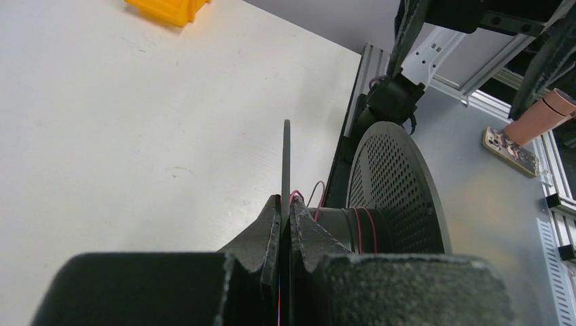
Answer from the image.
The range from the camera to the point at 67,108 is 0.453 meters.
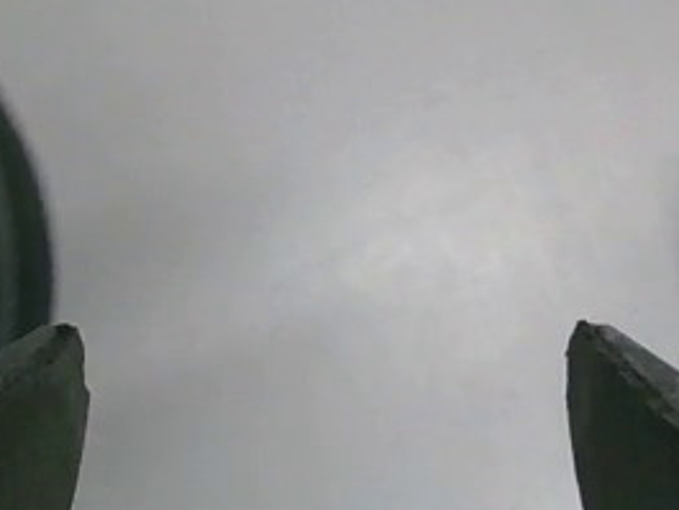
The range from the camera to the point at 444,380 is 0.339 meters.
